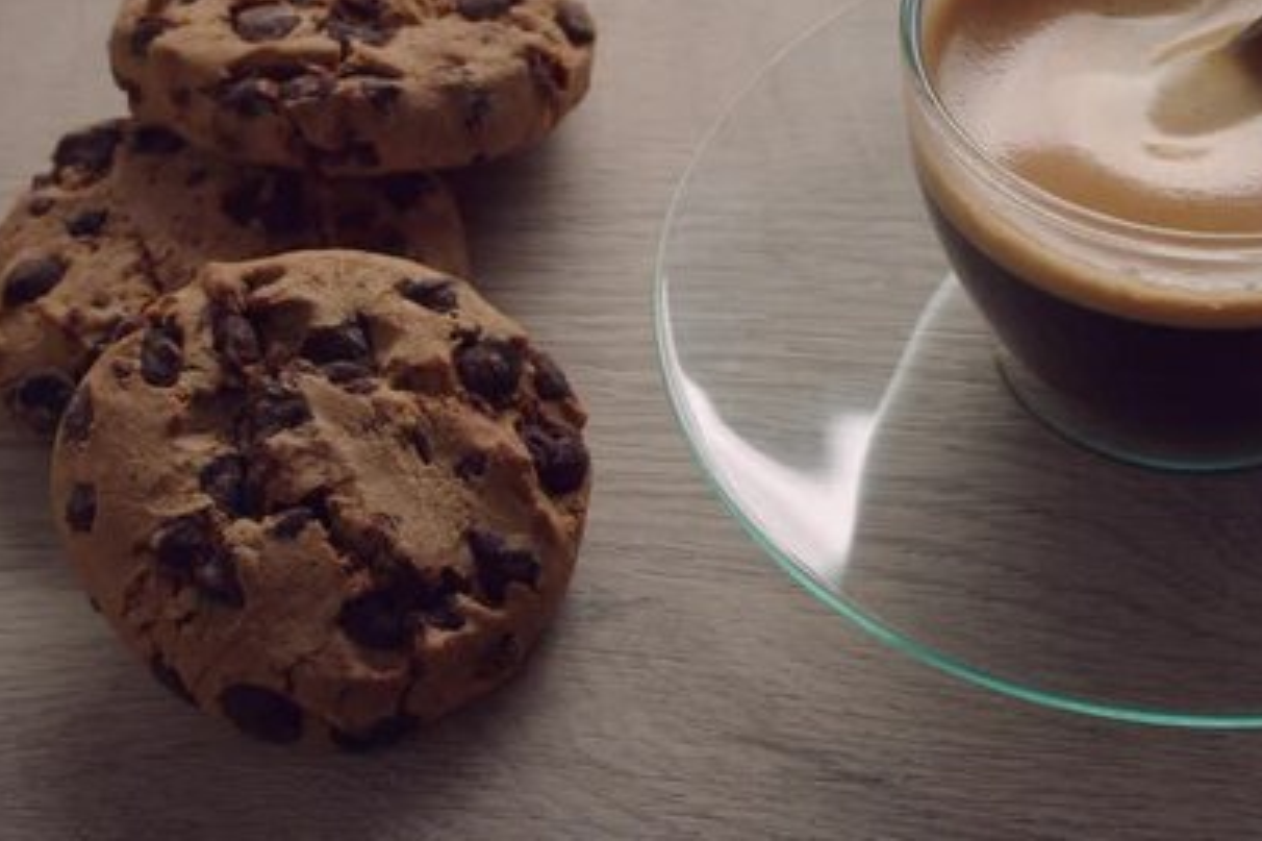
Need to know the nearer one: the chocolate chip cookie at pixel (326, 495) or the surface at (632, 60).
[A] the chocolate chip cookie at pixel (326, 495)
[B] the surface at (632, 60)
A
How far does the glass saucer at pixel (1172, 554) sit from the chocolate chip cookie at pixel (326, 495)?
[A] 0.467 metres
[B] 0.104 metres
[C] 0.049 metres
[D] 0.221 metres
B
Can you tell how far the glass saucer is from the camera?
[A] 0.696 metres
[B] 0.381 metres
B
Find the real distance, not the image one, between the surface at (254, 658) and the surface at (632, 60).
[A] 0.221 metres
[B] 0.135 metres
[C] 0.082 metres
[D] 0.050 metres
B
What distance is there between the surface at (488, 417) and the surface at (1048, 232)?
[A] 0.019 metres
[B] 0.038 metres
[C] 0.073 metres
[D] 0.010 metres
C
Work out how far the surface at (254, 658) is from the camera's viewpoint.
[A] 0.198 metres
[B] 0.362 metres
B
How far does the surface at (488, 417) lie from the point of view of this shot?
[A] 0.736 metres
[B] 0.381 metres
B
